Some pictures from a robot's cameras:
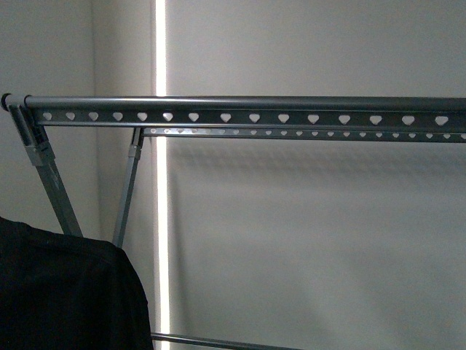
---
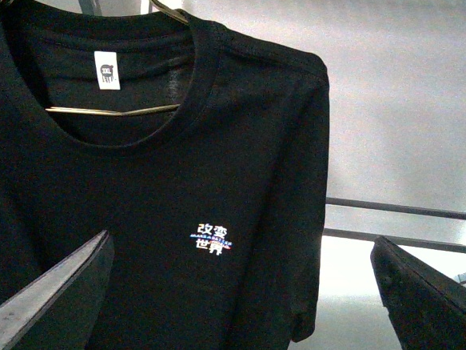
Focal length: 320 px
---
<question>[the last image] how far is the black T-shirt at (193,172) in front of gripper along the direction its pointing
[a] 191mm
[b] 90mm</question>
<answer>a</answer>
